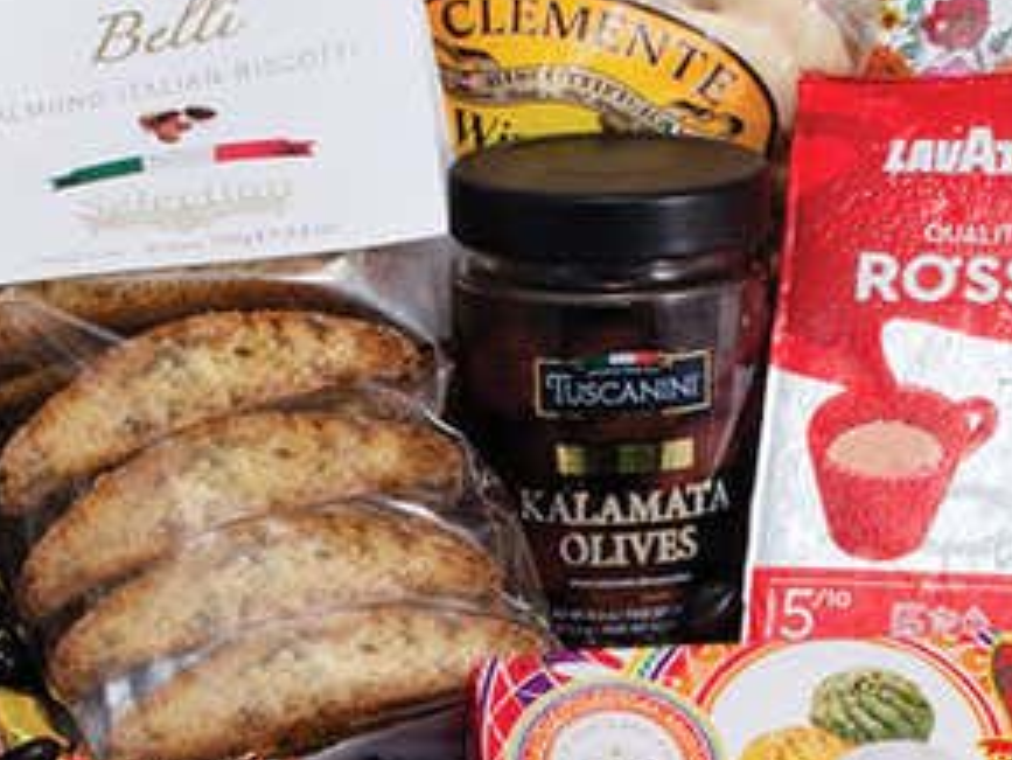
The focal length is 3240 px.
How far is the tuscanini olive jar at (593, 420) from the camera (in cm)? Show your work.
Opposite edges: (613, 132), (613, 647)
Real size: about 11.7 cm
Size in pixels = 647 - 132 = 515 px
Distance = focal length * real size / size in pixels = 3240 * 11.7 / 515 = 73.6 cm
